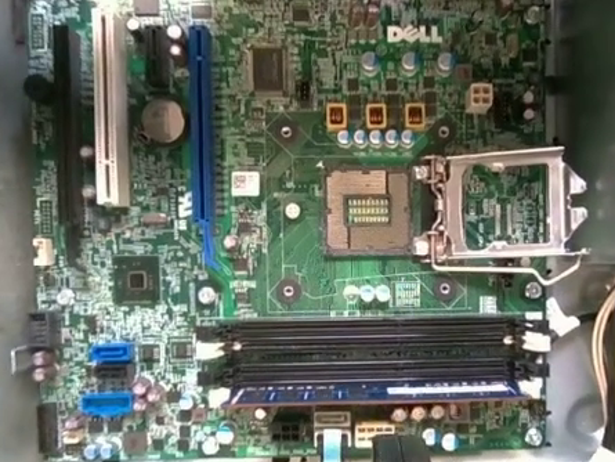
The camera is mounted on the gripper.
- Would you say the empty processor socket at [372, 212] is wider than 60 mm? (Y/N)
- N
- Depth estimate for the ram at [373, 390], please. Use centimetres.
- About 25 cm
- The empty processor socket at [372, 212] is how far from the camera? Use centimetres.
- About 26 cm
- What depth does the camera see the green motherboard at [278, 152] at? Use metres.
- About 0.26 m
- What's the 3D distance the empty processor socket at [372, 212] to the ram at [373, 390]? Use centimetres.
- About 8 cm
